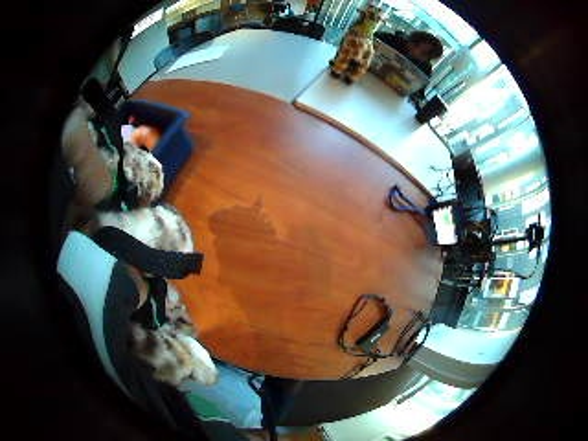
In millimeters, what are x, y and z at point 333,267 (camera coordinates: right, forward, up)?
(70, 261, -110)

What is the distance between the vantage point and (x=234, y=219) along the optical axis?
0.774 ft

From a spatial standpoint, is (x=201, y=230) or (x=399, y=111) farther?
(x=399, y=111)

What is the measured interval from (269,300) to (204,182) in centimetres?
25.3

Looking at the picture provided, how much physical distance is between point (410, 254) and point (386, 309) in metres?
0.167

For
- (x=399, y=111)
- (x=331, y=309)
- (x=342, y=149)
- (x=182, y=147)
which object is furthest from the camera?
(x=399, y=111)

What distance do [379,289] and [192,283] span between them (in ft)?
1.318

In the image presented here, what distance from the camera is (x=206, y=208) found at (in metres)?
0.227

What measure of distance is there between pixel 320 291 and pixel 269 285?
10.0 cm

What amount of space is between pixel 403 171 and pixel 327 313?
1.434 ft

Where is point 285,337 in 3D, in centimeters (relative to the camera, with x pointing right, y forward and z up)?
(-2.5, 21.5, -24.9)

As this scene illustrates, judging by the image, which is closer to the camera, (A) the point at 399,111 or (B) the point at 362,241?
(B) the point at 362,241

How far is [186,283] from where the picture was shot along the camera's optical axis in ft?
0.635

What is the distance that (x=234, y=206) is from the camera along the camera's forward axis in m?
0.239

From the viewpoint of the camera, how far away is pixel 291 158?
0.279 m

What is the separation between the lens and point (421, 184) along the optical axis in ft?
1.178

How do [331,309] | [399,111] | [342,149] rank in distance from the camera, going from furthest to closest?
[399,111]
[342,149]
[331,309]

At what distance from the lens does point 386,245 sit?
0.299 metres

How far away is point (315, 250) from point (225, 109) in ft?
1.286

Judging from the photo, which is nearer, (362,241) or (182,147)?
(182,147)

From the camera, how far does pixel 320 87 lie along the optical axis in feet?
1.055

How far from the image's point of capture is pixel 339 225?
0.913ft

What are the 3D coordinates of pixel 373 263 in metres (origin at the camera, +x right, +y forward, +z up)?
(0.173, 0.283, -0.118)
